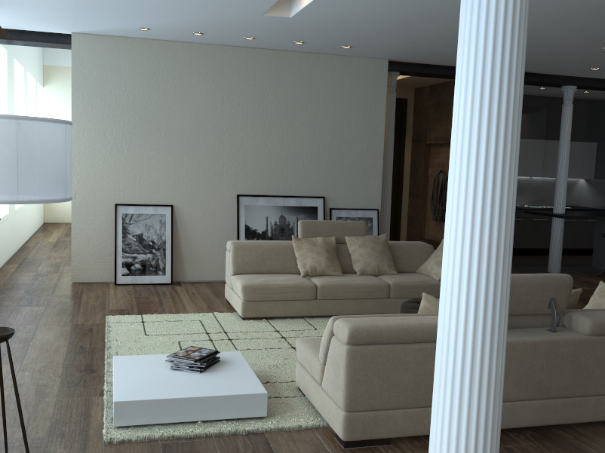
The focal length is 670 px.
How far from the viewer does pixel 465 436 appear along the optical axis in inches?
65.4

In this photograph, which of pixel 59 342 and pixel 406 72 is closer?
pixel 59 342

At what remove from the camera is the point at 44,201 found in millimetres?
2893

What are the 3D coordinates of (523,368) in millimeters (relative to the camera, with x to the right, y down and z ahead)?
(1310, 844, 3958)

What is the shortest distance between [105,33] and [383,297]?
4.47 metres

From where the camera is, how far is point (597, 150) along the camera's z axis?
13229 mm

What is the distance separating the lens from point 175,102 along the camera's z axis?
27.1 feet

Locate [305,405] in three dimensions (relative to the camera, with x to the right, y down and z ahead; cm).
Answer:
(2, 115, 427)

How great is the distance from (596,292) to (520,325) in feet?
4.21

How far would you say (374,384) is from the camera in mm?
3699

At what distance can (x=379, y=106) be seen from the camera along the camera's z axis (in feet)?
29.6

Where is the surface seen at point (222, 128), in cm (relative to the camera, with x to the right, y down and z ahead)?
(-101, -124, 847)

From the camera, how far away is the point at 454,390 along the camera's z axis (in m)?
1.67

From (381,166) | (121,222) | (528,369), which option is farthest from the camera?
(381,166)

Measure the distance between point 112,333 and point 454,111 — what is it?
190 inches

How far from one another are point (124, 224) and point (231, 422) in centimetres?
473

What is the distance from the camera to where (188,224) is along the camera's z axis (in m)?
8.47

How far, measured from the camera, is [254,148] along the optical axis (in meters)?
8.61

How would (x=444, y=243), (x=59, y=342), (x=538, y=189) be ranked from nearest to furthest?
1. (x=444, y=243)
2. (x=59, y=342)
3. (x=538, y=189)

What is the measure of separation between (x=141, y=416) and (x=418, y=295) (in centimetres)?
385

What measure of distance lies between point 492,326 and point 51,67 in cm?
1488

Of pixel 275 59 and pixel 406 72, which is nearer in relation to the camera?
pixel 275 59

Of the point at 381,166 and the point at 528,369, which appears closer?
the point at 528,369
